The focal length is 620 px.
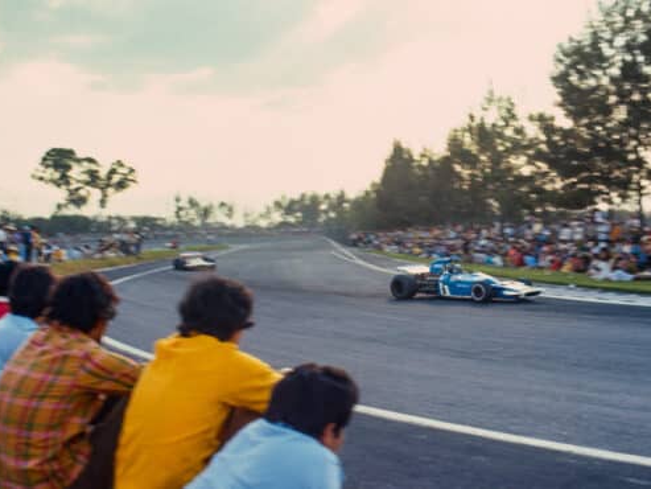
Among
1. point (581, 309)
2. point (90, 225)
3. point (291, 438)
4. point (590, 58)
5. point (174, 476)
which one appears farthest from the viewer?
point (90, 225)

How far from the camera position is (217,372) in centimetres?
266

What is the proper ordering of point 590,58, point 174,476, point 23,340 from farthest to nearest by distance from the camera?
point 590,58
point 23,340
point 174,476

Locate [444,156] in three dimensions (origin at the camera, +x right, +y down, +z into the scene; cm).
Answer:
(1164, -860, 6039)

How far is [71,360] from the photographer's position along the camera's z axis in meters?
2.97

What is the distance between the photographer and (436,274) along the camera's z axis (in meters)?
16.1

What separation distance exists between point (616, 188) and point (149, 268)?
22.9 metres

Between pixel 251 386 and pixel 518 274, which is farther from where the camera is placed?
pixel 518 274

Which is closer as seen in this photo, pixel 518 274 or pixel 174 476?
pixel 174 476

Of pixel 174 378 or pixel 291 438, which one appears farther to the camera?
pixel 174 378

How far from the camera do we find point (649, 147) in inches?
1126

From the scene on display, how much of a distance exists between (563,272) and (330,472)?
20.9 meters

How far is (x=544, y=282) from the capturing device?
18.7 metres

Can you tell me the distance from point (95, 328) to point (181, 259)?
2627 cm

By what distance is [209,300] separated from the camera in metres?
2.85

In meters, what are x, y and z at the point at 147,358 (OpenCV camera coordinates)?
(-2.55, 1.63, 8.76)

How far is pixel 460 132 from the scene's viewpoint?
49476 mm

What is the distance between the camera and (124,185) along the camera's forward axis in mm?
39537

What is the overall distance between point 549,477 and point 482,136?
42005 mm

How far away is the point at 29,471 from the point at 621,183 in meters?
30.8

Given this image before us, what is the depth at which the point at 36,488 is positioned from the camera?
295cm

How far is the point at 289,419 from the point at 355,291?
1567cm

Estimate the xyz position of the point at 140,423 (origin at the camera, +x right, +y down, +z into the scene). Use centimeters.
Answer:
(-80, 78, 265)
